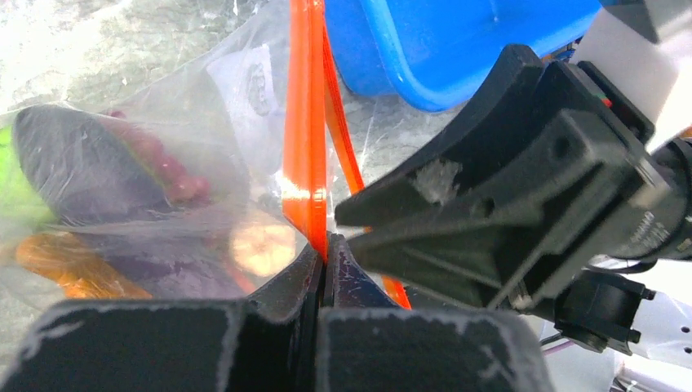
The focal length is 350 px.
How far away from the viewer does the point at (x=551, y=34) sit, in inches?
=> 13
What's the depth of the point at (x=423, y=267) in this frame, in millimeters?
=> 169
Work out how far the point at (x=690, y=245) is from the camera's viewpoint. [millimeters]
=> 145
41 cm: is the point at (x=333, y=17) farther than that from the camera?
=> no
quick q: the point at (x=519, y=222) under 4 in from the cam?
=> no
